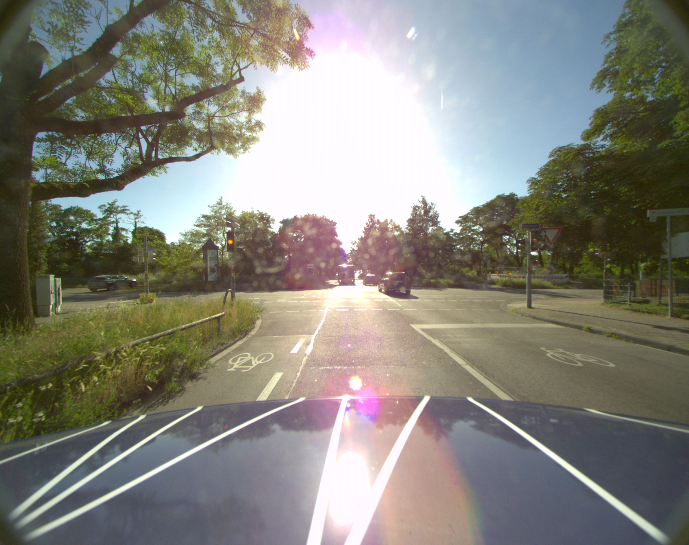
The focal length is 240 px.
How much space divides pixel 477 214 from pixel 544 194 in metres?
35.3

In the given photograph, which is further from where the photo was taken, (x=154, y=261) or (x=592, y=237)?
(x=154, y=261)

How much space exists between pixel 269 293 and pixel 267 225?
2285 centimetres

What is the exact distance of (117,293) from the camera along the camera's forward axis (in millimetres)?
22199

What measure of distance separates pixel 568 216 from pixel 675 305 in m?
4.42

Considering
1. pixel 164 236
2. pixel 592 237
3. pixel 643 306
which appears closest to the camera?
pixel 643 306

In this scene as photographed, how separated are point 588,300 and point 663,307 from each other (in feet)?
13.0

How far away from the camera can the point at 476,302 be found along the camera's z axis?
11746 mm

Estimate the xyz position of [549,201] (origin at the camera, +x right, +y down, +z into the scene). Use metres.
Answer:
(9.08, -3.27, 10.78)

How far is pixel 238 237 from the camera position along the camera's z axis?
113ft

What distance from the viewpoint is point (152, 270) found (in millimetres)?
36822

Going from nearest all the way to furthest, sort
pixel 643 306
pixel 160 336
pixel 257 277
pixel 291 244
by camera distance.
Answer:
pixel 160 336 → pixel 643 306 → pixel 257 277 → pixel 291 244

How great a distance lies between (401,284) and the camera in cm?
1617

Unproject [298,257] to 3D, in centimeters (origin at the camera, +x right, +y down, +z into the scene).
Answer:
(-827, -304, 4180)

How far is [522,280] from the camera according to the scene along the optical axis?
24859mm

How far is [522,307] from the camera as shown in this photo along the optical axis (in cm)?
915

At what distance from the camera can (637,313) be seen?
7148mm

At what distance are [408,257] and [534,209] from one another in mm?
33256

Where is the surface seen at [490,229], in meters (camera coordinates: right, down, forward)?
(24.12, -7.63, 40.51)

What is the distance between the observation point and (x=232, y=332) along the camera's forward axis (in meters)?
5.91

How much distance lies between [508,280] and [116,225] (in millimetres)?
53361

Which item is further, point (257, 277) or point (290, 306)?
point (257, 277)

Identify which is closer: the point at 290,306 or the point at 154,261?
the point at 290,306
